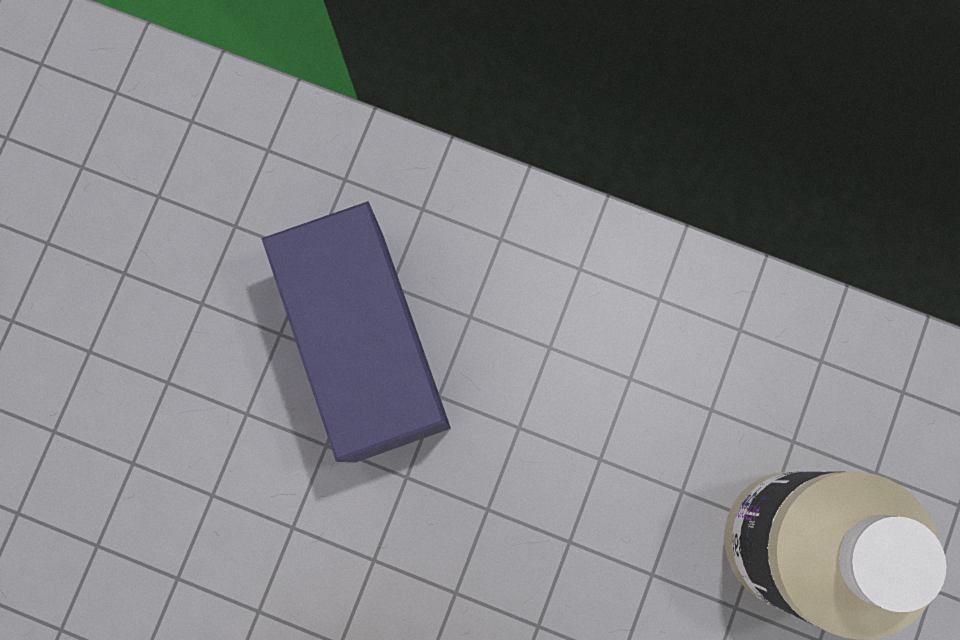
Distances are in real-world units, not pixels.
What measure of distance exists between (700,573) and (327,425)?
17.7cm

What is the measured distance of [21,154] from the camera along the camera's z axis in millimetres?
484

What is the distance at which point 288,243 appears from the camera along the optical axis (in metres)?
0.412

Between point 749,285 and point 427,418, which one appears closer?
point 427,418

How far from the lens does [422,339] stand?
1.546 ft

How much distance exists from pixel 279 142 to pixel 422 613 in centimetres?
22.0

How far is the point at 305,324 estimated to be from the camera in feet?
1.337

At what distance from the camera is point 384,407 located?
0.403 m

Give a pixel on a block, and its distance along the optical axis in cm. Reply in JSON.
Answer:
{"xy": [355, 334], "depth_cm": 40.7}

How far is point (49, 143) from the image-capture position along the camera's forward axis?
0.485m

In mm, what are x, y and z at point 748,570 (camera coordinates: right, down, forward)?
(108, 100, 423)

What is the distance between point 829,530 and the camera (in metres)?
0.361

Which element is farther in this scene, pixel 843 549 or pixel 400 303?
pixel 400 303

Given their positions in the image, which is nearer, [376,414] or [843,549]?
[843,549]

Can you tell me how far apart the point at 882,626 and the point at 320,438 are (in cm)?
23.8

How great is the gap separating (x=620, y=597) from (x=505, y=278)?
0.485 feet

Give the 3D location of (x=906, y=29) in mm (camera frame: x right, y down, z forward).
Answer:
(269, -184, 668)

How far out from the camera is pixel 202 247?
478 millimetres
